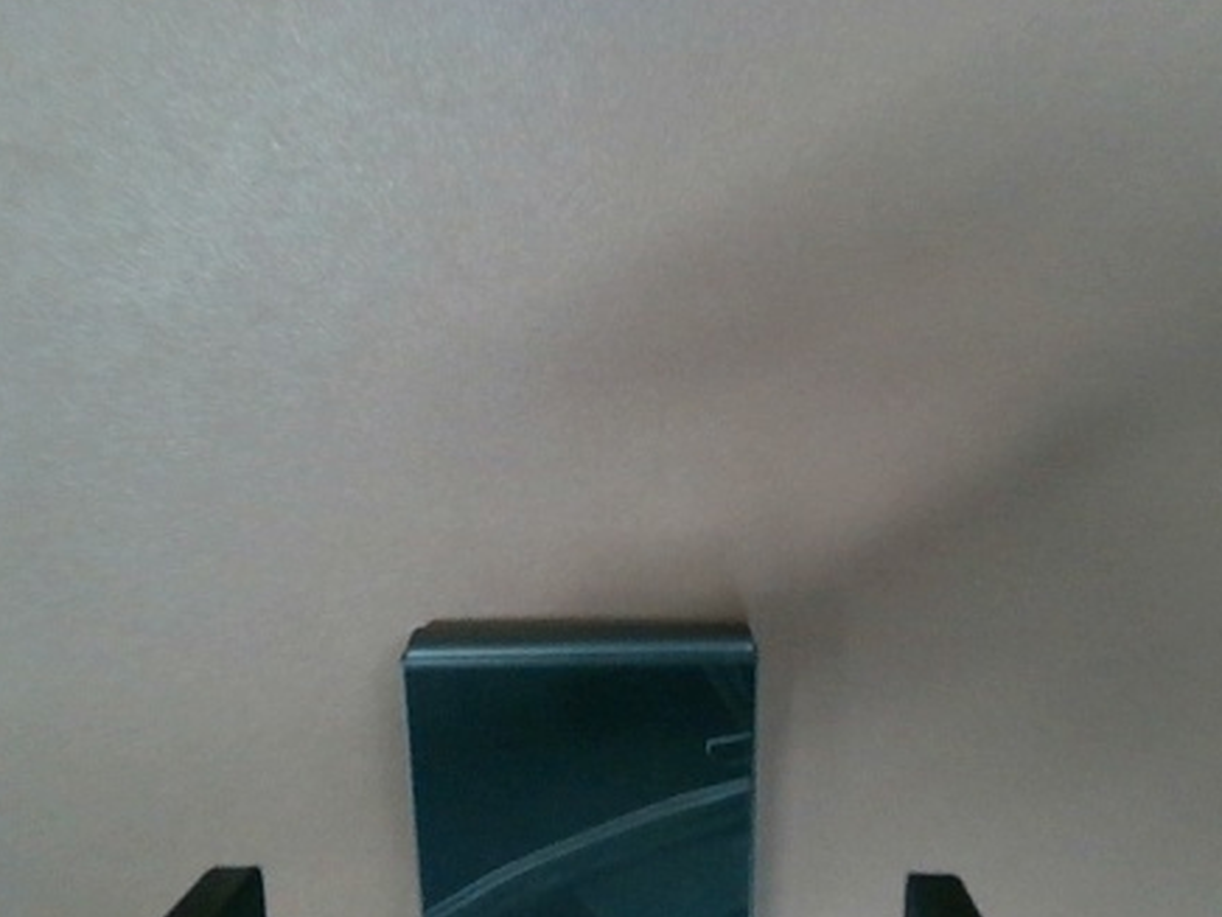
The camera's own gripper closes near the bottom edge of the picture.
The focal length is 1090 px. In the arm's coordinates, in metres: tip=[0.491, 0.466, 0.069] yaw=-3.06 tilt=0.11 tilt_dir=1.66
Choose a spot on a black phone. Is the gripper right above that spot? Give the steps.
Black phone: pixel (581, 806)
Spot straight below the gripper: (608, 742)
Error right in the image ≈ -0.006 m
Error up in the image ≈ -0.014 m
Image right, in the arm's axes = (cos(yaw), sin(yaw)) = (cos(-3.06), sin(-3.06)) = (-0.997, -0.082)
Image up, in the arm's axes = (-sin(yaw), cos(yaw)) = (0.082, -0.997)
Move = error right × image right + error up × image up = -0.006 × (-0.997, -0.082) + (-0.014) × (0.082, -0.997) = (0.005, 0.014) m
New position = tip + move = (0.491, 0.466) + (0.005, 0.014) = (0.496, 0.480) m
Length of the move = √(0.005² + 0.014²) = 0.015 m
Lined up (within 0.02 m)? 0.015 < 0.02, so yes
